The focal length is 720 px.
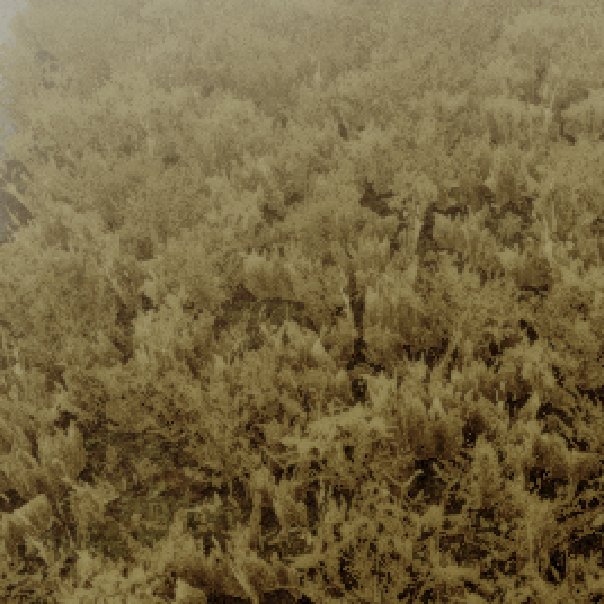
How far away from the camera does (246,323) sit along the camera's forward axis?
15.0ft

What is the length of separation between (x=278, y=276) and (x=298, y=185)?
3.67 ft

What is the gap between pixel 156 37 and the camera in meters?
7.71

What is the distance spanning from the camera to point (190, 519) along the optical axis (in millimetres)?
3640

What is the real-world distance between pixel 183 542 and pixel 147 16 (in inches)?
295

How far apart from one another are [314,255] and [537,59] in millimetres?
3347

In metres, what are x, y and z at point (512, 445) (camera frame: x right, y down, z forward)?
(0.89, 0.57, 3.18)

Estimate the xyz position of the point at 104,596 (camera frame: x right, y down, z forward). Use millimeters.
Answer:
(-713, 1029, 2909)

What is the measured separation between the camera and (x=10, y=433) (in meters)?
3.83

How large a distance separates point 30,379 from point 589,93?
4.62 meters

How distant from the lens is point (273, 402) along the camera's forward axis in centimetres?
367

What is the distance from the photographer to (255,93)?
6.92 m

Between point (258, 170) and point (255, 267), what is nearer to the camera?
point (255, 267)

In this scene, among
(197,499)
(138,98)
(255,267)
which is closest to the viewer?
(197,499)

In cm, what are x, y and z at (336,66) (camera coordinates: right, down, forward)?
(32, -218, 635)

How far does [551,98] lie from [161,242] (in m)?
3.30

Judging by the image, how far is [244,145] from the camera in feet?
18.9

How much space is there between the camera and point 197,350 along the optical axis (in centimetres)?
416

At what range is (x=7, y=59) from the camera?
758 cm

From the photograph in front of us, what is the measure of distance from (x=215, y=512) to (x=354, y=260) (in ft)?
5.44

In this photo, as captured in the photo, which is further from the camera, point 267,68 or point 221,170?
point 267,68

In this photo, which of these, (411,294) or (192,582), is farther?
(411,294)

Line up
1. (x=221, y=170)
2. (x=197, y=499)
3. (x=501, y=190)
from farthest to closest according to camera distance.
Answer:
(x=221, y=170) > (x=501, y=190) > (x=197, y=499)
